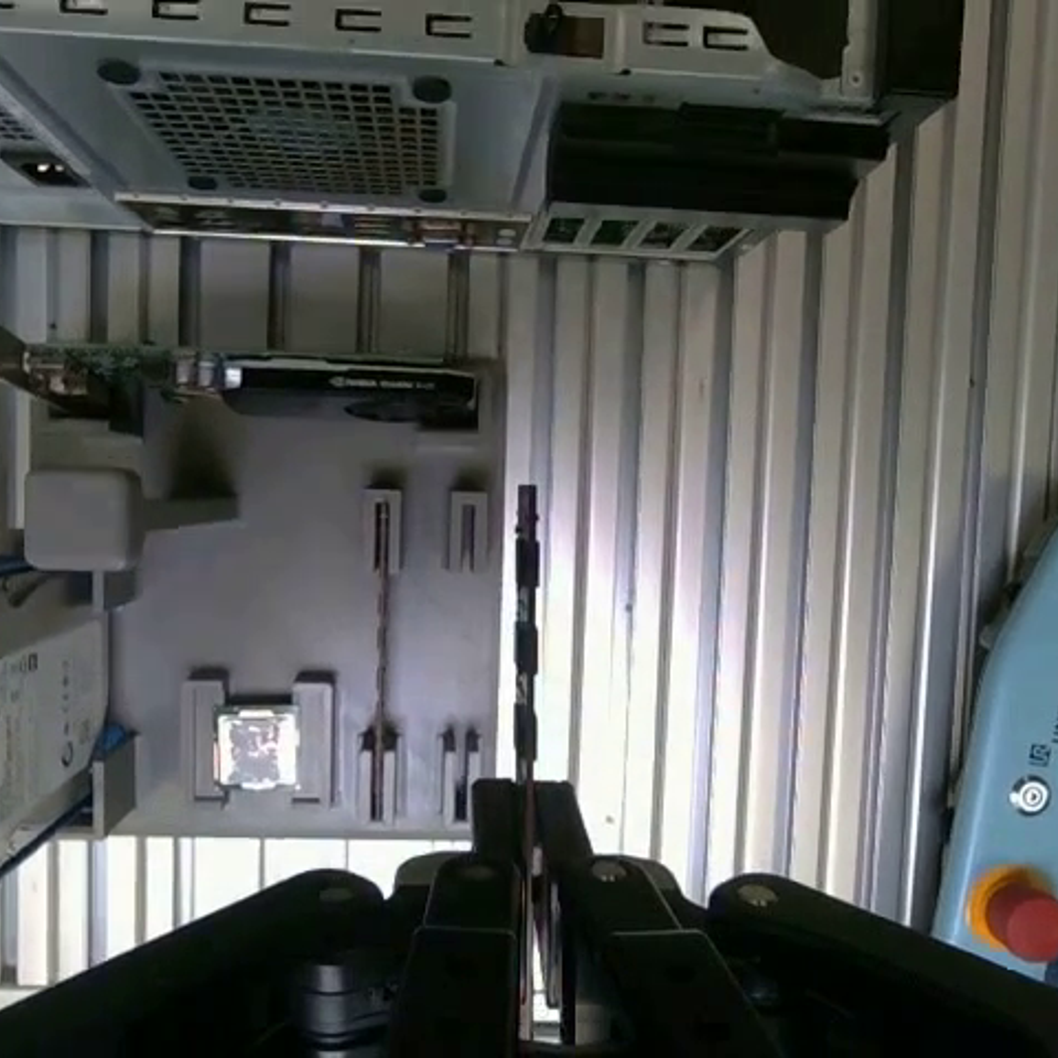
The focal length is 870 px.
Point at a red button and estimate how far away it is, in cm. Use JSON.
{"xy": [1026, 920], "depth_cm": 35.2}
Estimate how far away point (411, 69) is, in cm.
21.8
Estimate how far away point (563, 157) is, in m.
0.243
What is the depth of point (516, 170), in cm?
28.2
